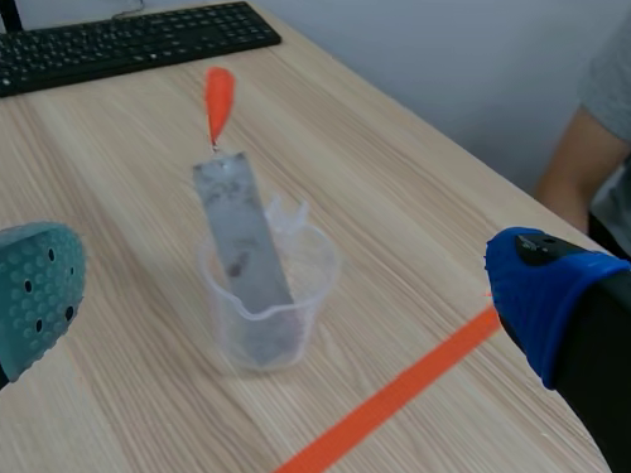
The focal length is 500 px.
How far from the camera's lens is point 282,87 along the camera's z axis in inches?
25.49

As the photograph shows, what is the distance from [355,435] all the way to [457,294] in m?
0.165

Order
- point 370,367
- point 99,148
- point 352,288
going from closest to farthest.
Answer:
point 370,367, point 352,288, point 99,148

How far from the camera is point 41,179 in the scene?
48.1cm

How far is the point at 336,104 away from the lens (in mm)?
637

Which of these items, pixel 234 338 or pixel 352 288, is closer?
pixel 234 338

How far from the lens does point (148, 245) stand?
44.1 centimetres

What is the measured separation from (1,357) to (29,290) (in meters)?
0.012

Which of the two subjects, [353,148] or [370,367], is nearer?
[370,367]

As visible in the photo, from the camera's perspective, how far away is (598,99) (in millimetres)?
646

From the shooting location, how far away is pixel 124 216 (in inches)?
18.15

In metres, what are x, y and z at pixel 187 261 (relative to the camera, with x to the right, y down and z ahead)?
(-0.111, 0.022, 0.433)

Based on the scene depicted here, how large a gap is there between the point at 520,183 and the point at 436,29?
1.322 ft

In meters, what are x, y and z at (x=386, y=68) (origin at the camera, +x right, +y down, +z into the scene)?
(0.130, -0.306, 0.894)

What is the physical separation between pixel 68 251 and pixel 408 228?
41.7cm

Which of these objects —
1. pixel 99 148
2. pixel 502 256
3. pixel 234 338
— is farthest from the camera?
pixel 99 148

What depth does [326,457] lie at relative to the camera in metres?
0.331

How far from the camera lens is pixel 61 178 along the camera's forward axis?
1.588 ft

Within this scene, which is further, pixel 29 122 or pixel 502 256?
pixel 29 122

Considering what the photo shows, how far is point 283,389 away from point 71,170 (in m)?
0.310

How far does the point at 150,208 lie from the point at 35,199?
0.104m

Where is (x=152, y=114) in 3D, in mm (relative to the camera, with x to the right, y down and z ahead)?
(-188, -141, 574)

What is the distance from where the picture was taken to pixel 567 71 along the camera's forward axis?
0.867 m
